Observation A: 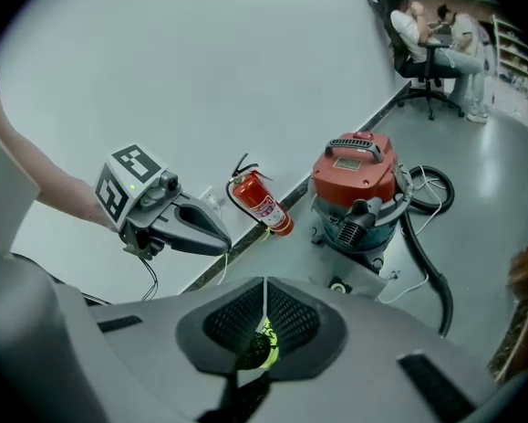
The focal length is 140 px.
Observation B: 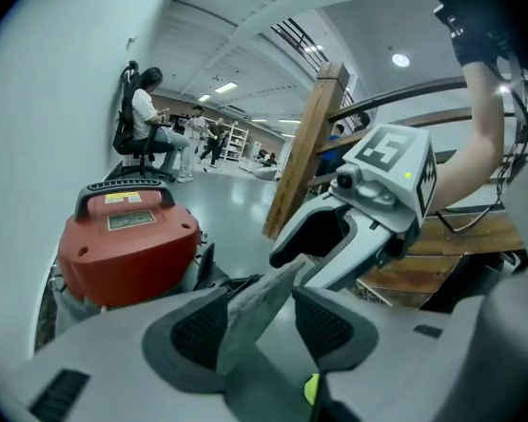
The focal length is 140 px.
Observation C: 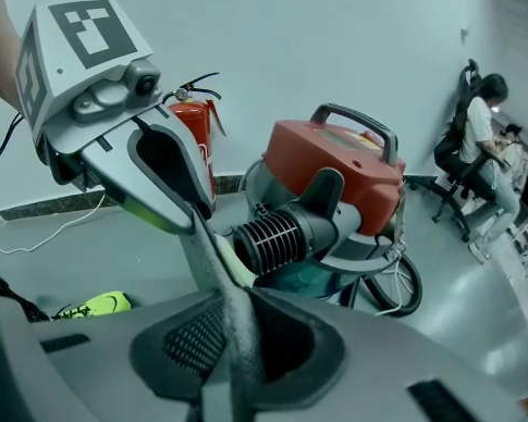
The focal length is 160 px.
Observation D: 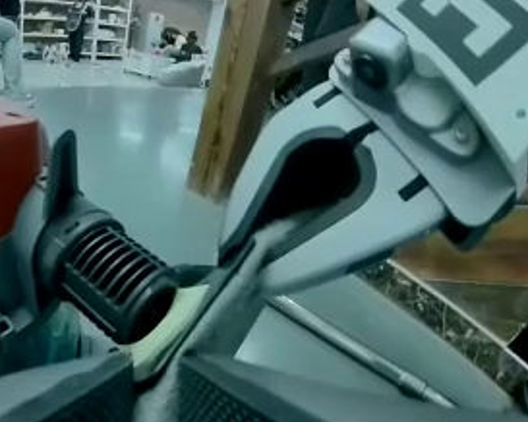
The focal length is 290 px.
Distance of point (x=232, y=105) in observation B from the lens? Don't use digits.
One hundred eighty-four inches.
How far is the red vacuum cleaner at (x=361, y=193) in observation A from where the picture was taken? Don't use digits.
Ten inches.
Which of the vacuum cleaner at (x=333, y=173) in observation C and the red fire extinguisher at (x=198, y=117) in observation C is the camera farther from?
The red fire extinguisher.
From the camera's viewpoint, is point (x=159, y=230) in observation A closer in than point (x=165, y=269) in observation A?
Yep.
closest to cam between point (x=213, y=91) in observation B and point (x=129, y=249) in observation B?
Point (x=129, y=249) in observation B.
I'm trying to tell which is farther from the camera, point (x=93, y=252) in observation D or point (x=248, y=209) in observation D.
Point (x=248, y=209) in observation D.
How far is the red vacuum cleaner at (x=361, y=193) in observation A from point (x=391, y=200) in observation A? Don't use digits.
Four inches.
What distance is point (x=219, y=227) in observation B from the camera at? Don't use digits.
Forty inches.
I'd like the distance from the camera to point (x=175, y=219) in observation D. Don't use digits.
Thirty-four inches.
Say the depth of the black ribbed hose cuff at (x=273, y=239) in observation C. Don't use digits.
Five inches.
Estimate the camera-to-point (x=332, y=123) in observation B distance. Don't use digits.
Thirty-one inches.
